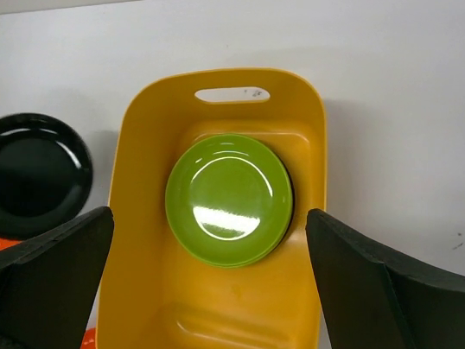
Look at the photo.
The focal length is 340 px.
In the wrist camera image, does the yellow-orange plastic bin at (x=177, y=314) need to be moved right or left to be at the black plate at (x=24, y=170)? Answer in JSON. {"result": "left"}
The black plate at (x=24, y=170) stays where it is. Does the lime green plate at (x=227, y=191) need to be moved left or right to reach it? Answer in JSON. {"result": "left"}
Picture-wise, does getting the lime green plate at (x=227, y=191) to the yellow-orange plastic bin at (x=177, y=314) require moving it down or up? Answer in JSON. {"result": "down"}
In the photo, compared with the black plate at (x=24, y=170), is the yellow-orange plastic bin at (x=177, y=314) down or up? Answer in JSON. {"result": "down"}
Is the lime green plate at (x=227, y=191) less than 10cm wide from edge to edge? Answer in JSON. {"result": false}
